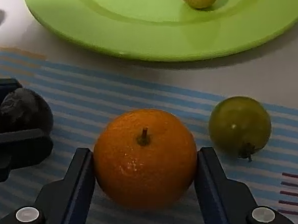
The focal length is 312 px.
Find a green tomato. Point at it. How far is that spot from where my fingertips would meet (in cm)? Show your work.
Where the fingertips would meet: pixel (147, 158), depth: about 12.9 cm
Green tomato: pixel (240, 128), depth: about 12.3 cm
Ahead = object depth - fingertip depth = 12.3 - 12.9 = -0.6 cm
Right of the fingertips: about 3.8 cm
Down from the fingertips: about -1.3 cm
Straight-line distance = sqrt(ahead^2 + right^2 + down^2) = sqrt((-0.6)^2 + 3.8^2 + (-1.3)^2) = 4.1 cm
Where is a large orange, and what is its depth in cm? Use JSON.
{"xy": [145, 157], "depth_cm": 10.3}
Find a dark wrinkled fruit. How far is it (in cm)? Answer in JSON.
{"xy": [24, 112], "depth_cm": 12.6}
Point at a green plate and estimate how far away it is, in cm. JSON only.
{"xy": [241, 33], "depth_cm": 16.4}
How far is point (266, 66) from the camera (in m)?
0.169
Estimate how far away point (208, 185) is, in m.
0.094
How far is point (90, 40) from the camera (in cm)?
16.7
